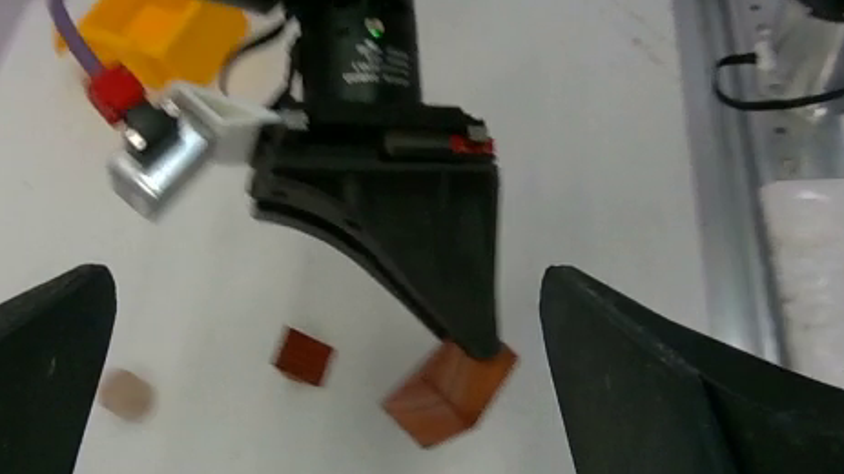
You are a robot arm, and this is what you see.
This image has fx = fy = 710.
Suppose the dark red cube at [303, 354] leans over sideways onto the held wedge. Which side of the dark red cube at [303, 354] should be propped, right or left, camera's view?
right

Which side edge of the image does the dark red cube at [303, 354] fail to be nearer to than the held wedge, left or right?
right

